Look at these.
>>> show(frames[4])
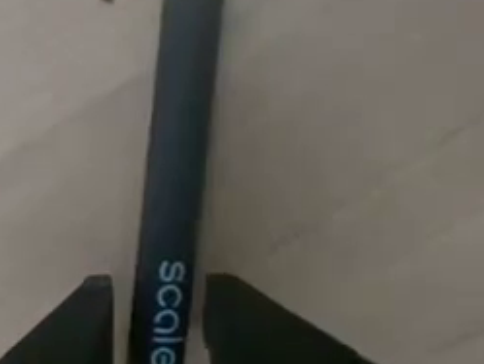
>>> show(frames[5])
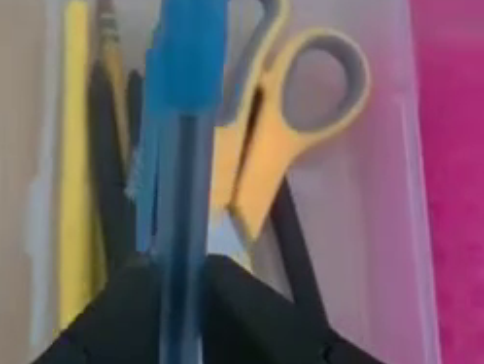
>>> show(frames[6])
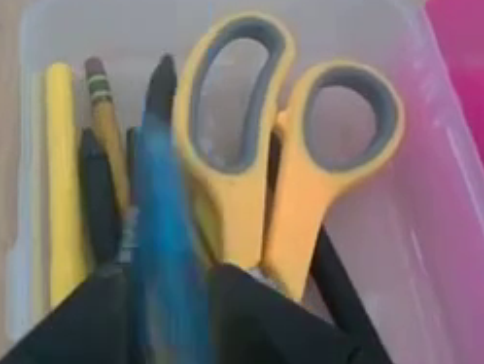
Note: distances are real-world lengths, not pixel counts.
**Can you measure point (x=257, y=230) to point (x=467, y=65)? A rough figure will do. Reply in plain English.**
The distance from point (x=257, y=230) to point (x=467, y=65) is 13 cm.

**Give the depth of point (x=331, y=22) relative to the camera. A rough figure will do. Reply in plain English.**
Point (x=331, y=22) has a depth from the camera of 23 cm.

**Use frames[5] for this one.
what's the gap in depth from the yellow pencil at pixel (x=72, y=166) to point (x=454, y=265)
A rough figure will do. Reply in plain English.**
From the viewpoint, point (x=454, y=265) is farther than the yellow pencil at pixel (x=72, y=166) by approximately 5 cm.

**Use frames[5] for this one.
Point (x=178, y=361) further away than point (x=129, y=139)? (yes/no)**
No.

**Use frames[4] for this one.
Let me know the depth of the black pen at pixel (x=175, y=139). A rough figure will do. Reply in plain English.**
Relative to the camera, the black pen at pixel (x=175, y=139) sits at a depth of 10 cm.

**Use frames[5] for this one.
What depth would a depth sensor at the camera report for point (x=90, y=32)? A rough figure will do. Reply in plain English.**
The camera sees point (x=90, y=32) at a depth of 24 cm.

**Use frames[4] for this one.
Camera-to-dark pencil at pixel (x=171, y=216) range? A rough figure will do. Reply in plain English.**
The dark pencil at pixel (x=171, y=216) sits 10 cm from the camera.

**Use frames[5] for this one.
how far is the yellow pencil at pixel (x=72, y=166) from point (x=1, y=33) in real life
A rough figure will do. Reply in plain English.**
The segment joining point (x=1, y=33) and the yellow pencil at pixel (x=72, y=166) has a length of 6 cm.

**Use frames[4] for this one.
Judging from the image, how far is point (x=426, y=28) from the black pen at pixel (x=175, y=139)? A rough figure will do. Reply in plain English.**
The distance separating point (x=426, y=28) and the black pen at pixel (x=175, y=139) is roughly 4 cm.

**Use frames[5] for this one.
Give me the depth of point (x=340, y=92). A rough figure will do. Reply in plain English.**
The camera is separated from point (x=340, y=92) by 26 cm.

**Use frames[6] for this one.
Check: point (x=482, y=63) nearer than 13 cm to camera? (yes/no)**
No.

